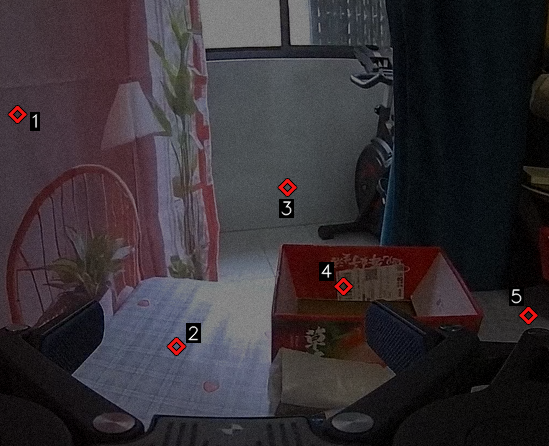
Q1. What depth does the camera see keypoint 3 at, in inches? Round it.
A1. About 94 inches

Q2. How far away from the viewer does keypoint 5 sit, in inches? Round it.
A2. About 28 inches

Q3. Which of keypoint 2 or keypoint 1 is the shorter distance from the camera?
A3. Keypoint 1

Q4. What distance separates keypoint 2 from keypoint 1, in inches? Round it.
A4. About 18 inches

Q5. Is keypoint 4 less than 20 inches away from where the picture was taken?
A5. No

